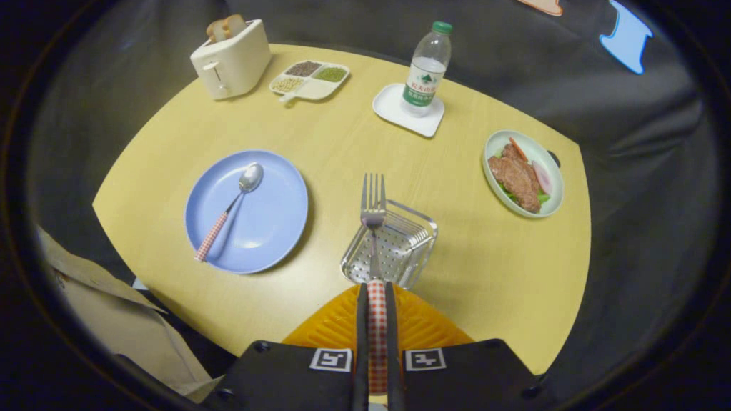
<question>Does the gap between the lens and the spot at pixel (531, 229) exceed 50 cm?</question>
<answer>nope</answer>
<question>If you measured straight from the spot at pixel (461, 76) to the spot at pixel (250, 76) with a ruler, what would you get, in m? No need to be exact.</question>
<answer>Roughly 0.54 m.</answer>
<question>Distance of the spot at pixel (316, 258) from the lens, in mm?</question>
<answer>323 mm, roughly.</answer>
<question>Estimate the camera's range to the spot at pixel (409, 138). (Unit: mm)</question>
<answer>About 412 mm from the camera.</answer>
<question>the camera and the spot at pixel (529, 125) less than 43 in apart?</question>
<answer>yep</answer>
